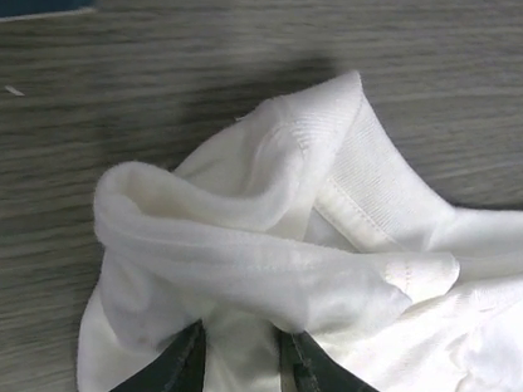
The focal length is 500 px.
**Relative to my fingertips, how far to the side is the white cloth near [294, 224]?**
0.6 inches right, approximately.

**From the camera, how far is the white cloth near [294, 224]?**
Somewhere near 5.3 inches.

